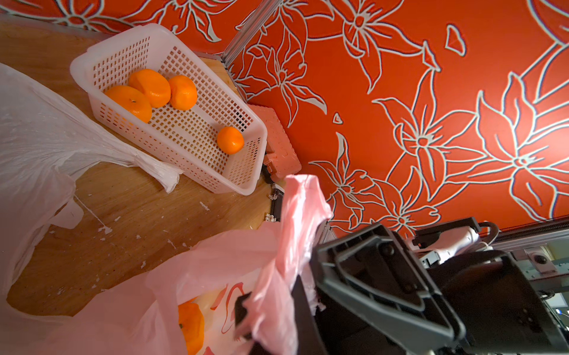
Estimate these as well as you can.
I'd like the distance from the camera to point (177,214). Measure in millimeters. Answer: In this image, the depth of point (177,214) is roughly 409 mm.
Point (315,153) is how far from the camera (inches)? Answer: Relative to the camera, point (315,153) sits at a depth of 32.1 in.
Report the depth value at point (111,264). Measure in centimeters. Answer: Point (111,264) is at a depth of 30.5 cm.
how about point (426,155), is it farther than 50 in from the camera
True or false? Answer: false
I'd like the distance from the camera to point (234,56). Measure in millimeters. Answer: The distance from the camera to point (234,56) is 819 mm.
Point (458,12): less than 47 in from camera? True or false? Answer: true
